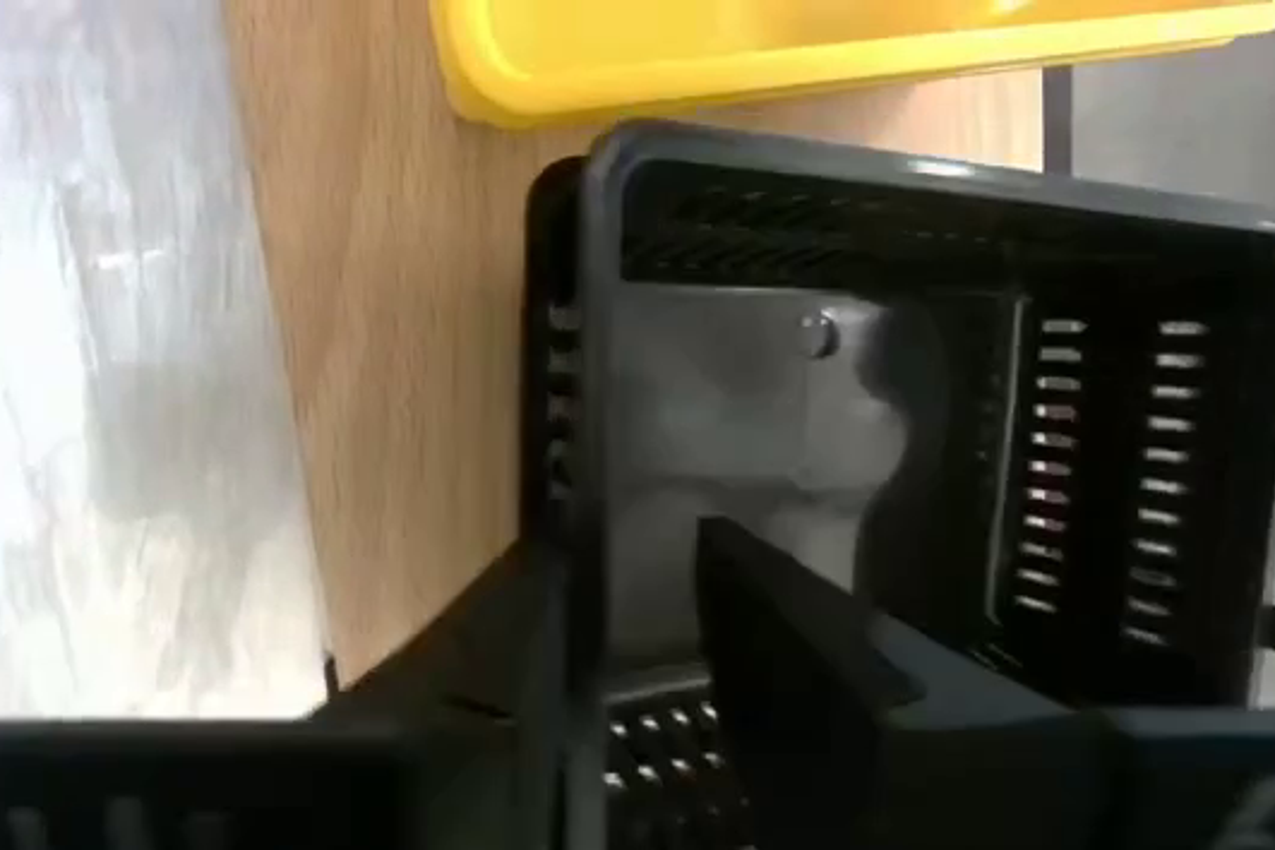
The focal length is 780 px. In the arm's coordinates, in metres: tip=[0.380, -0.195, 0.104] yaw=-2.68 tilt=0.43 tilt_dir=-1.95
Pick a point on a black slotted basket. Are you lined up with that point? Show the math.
Black slotted basket: pixel (942, 409)
Where the gripper would land: (528, 496)
Offset right in the picture ≈ 0.106 m
Offset up in the picture ≈ 0.019 m
Picture right, in the arm's axes = (cos(yaw), sin(yaw)) = (cos(-2.68), sin(-2.68)) = (-0.895, -0.445)
Picture up, in the arm's axes = (-sin(yaw), cos(yaw)) = (0.445, -0.895)
Move = offset right × picture right + offset up × picture up = 0.106 × (-0.895, -0.445) + 0.019 × (0.445, -0.895) = (-0.086, -0.064) m
New position = tip + move = (0.380, -0.195) + (-0.086, -0.064) = (0.294, -0.259) m
Distance to move = √((-0.086)² + (-0.064)²) = 0.107 m
Lined up (within 0.02 m)? 0.107 ≥ 0.02, so no
